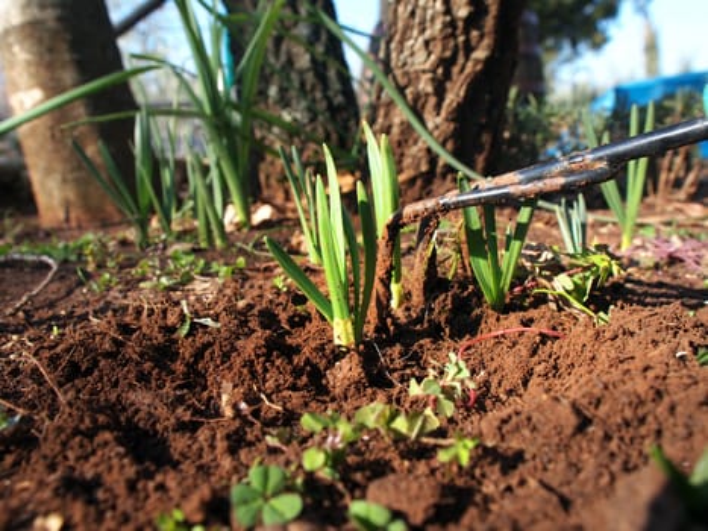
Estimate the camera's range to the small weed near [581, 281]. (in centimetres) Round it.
Close to 47 centimetres.
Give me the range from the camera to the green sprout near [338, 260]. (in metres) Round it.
Its depth is about 0.42 metres.
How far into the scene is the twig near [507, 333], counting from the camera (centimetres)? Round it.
The depth is 45 centimetres.
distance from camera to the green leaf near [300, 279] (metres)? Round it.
0.42 metres.
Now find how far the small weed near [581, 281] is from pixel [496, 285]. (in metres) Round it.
That's roughly 0.06 metres.
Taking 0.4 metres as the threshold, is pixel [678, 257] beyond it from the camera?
yes
